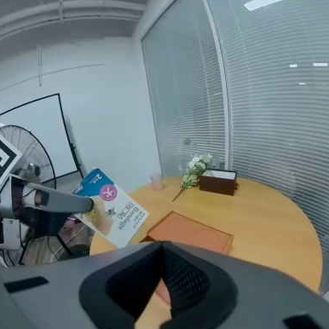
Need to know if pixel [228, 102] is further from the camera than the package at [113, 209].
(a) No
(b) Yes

(b)

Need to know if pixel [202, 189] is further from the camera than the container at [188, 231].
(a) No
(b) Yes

(b)

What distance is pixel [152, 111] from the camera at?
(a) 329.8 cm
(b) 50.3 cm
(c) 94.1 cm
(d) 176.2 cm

(d)

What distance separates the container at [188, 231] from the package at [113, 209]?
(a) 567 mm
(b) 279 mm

(b)

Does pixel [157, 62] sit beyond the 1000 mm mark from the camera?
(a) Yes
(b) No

(a)

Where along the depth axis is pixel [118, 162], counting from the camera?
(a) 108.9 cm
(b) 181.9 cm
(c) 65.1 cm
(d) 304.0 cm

(b)

